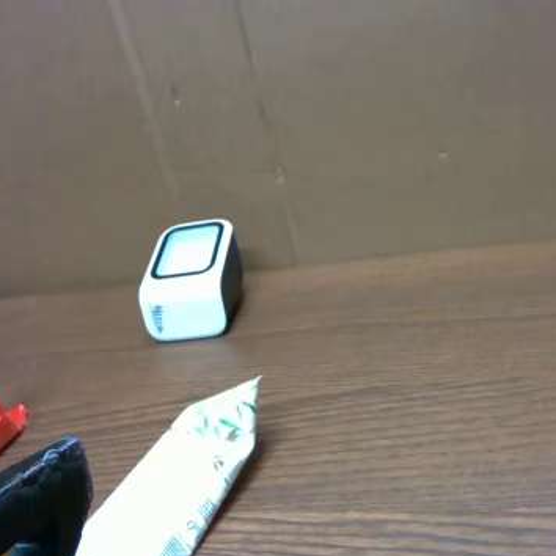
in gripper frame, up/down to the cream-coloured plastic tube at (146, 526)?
down 16.8 cm
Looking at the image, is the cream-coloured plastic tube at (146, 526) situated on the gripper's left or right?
left
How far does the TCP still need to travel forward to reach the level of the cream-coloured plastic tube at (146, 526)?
around 12.5 cm
